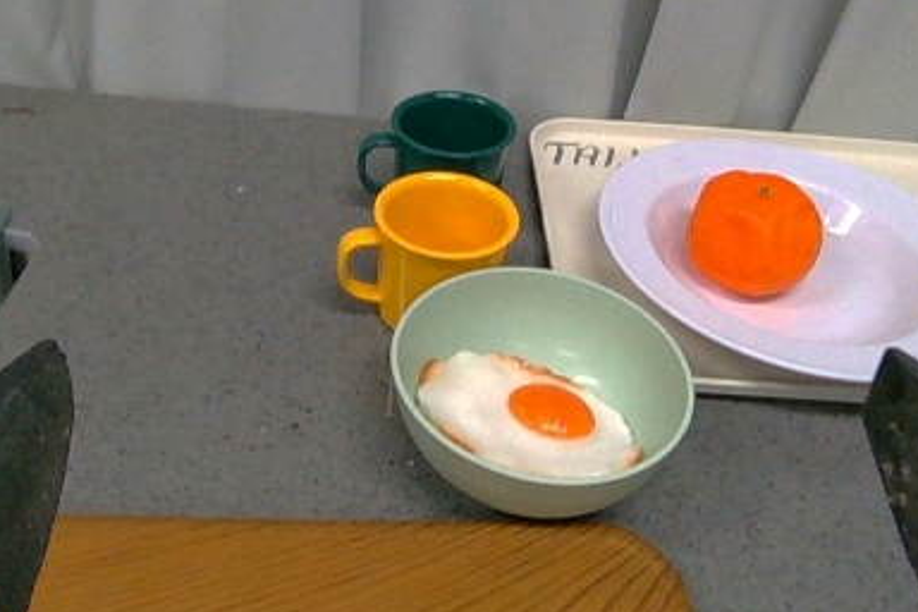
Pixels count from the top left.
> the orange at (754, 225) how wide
approx. 2.8 inches
